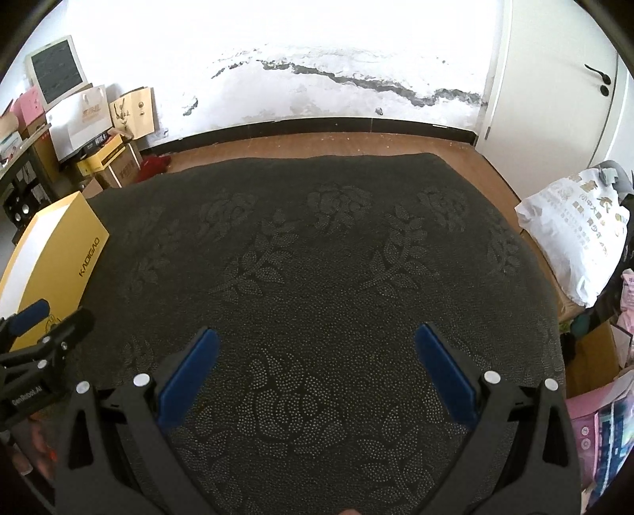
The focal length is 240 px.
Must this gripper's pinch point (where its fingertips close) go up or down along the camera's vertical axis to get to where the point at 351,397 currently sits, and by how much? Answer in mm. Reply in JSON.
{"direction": "down", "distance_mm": 83}

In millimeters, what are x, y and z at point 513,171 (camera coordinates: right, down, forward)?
(1195, -539, 1059)

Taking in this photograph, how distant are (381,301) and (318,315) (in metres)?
0.065

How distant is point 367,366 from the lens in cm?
20.1

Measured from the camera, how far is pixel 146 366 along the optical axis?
0.638 ft

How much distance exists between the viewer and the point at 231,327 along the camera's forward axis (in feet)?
0.743

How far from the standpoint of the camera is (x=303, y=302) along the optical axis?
9.56 inches

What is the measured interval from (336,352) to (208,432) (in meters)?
0.144

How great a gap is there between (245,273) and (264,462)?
198 mm

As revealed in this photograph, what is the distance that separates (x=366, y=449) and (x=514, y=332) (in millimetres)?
206

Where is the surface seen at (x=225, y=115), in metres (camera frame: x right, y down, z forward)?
(-0.610, -0.937, 1.300)

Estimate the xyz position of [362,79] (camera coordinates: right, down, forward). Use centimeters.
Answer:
(26.6, -109.4, 115.8)

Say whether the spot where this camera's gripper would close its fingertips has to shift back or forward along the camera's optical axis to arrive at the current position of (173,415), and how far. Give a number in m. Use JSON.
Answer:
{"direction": "back", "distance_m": 0.069}

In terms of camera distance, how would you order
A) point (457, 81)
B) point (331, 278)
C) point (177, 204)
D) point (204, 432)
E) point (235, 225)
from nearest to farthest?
point (204, 432)
point (331, 278)
point (235, 225)
point (177, 204)
point (457, 81)

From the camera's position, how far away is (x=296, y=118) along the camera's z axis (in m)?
1.366

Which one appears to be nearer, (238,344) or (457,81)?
(238,344)

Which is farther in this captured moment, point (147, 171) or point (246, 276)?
point (147, 171)

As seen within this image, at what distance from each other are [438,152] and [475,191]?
121.5 centimetres

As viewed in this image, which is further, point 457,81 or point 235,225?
point 457,81

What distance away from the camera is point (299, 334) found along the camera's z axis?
222 millimetres

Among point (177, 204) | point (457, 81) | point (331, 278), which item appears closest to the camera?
point (331, 278)

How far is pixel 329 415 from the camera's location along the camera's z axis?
0.576 ft

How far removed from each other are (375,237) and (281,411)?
0.219 meters

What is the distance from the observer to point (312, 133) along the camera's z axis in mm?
1444

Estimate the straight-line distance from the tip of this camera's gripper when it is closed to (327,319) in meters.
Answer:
0.104

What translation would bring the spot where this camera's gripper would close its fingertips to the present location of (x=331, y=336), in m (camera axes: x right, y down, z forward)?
(0.011, 0.036, 0.091)

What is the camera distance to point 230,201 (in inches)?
13.50
